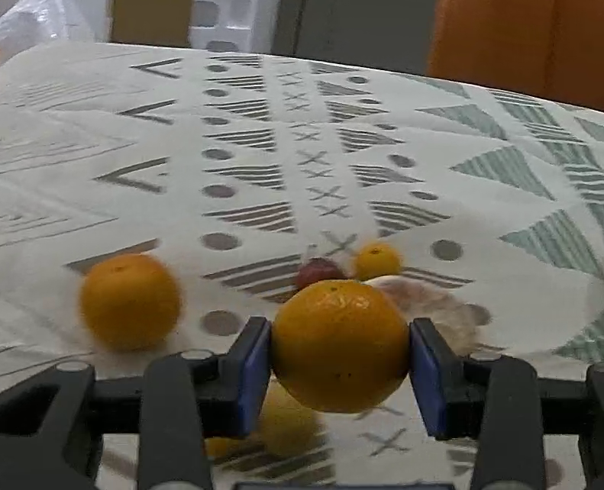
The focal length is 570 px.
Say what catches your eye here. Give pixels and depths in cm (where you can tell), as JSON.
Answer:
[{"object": "small orange fruit", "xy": [376, 259], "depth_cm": 28.0}, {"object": "orange chair", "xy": [554, 30], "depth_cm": 77.9}, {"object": "dark red fruit", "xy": [317, 274]}]

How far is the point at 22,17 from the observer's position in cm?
137.7

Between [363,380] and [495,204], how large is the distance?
0.859 ft

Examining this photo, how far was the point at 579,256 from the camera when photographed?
1.097 ft

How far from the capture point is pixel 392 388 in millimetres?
144

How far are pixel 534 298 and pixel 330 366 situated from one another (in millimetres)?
202

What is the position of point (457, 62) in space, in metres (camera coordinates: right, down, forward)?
(0.200, -0.236, 0.692)

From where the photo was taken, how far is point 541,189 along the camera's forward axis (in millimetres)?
391

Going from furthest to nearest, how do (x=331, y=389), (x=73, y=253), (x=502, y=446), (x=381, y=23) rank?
(x=381, y=23) > (x=73, y=253) > (x=331, y=389) > (x=502, y=446)

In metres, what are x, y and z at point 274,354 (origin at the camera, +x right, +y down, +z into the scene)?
(-0.007, 0.028, 0.145)

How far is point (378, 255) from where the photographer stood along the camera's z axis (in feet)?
0.922

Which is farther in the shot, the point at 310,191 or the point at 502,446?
the point at 310,191

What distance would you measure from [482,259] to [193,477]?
27.8 cm

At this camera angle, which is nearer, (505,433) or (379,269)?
(505,433)

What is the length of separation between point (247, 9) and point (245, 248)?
4.964 feet

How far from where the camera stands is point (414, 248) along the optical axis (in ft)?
1.037

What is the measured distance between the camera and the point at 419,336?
13.4 cm

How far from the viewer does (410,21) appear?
1683mm
